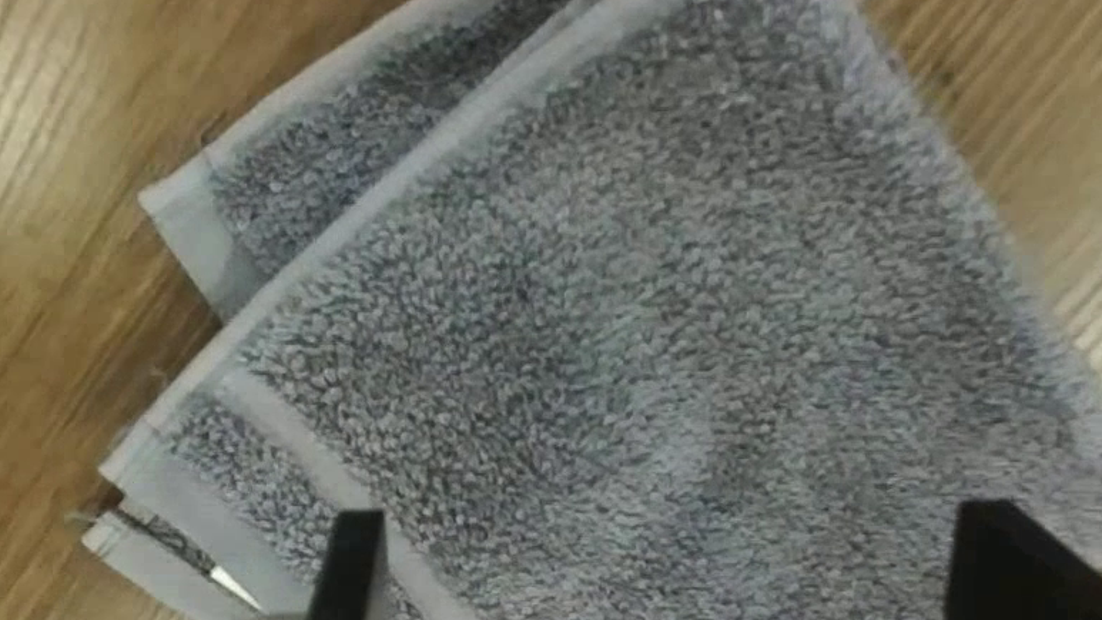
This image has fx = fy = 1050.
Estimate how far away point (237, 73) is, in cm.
20.8
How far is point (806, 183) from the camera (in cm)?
21.2
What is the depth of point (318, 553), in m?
0.243
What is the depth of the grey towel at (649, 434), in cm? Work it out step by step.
True size ≈ 15.4 cm
Edge pixels: (410, 610), (978, 193)
Apparent size = √((978 − 410)² + (610 − 193)²) = 705 px
Depth = focal length × true size ÷ apparent size = 1050 × 15.4 ÷ 705 = 22.9 cm
